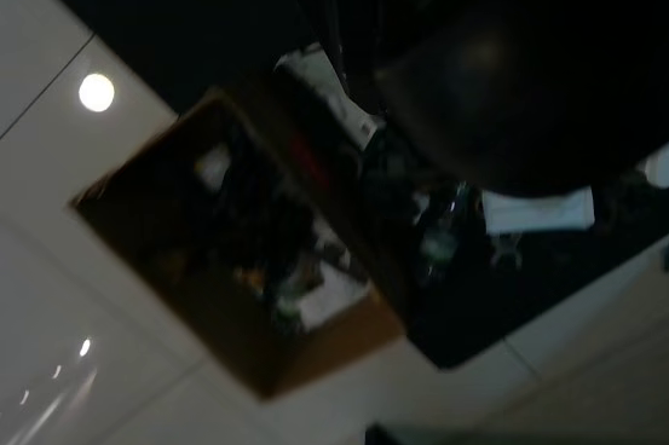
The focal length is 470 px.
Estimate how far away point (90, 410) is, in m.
0.918
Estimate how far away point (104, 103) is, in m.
0.717
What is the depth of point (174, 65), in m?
0.700
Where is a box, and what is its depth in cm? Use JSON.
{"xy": [283, 119], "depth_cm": 65.9}
